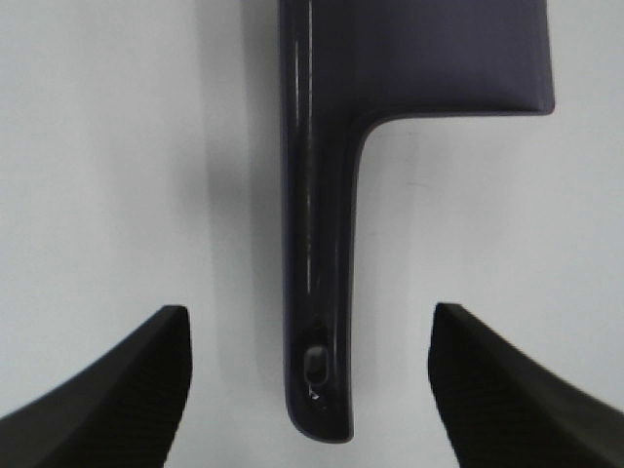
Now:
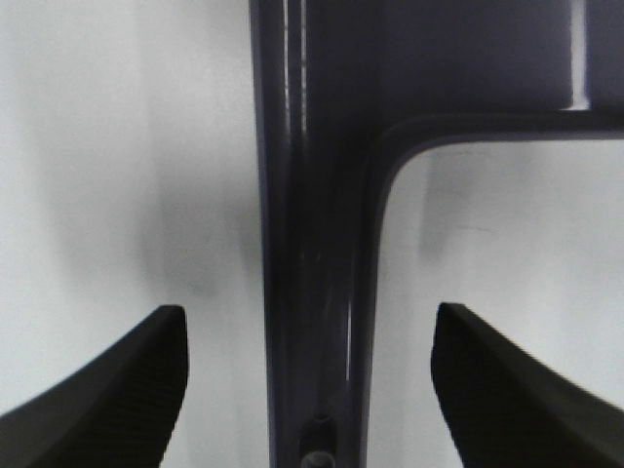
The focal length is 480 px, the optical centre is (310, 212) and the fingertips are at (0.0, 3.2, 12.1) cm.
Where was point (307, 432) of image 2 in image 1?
[307, 334]
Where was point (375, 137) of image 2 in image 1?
[350, 123]
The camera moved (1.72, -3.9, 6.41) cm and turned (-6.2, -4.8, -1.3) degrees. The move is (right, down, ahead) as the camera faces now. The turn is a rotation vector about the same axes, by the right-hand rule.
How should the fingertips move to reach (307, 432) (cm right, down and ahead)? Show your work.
In image 1: (307, 334)
Lens distortion: small
Without the rotation = (307, 334) rotated by (6.2, 4.8, 1.3) degrees = (345, 281)
Disparity in y = 281 − 432 = -151 px
Pixels from centre = 281 − 212 = 69 px
Depth = (focal length × move down − pixels from centre × move ahead) ÷ disparity = (480 × (-3.9) − 69 × 6.41) ÷ (-151) = (-1872 − 442.29) ÷ (-151) = -2314.29 ÷ (-151) = 15.3 cm
Right of the camera = (x − centre x) × depth ÷ focal length = (307 − 310) × 15.3 ÷ 480 = -0.1 cm
Down from the camera = (y − centre y) × depth ÷ focal length = (432 − 212) × 15.3 ÷ 480 = 7.0 cm
Offset = (right, down, depth) − fingertips = (-0.1, 7.0, 15.3) − (0.0, 3.2, 12.1) = (-0.1, 3.8, 3.2) cm
Between the fingers? no
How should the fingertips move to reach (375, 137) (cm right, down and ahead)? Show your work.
In image 1: (350, 123)
Lens distortion: small
Without the rotation = (350, 123) rotated by (6.2, 4.8, 1.3) degrees = (395, 68)
Disparity in y = 68 − 137 = -69 px
Pixels from centre = 68 − 212 = -144 px
Depth = (focal length × move down − pixels from centre × move ahead) ÷ disparity = (480 × (-3.9) − (-144) × 6.41) ÷ (-69) = (-1872 − (-923.04)) ÷ (-69) = -948.96 ÷ (-69) = 13.8 cm
Right of the camera = (x − centre x) × depth ÷ focal length = (375 − 310) × 13.8 ÷ 480 = 1.9 cm
Down from the camera = (y − centre y) × depth ÷ focal length = (137 − 212) × 13.8 ÷ 480 = -2.2 cm
Offset = (right, down, depth) − fingertips = (1.9, -2.2, 13.8) − (0.0, 3.2, 12.1) = (1.9, -5.4, 1.7) cm
Between the fingers? no
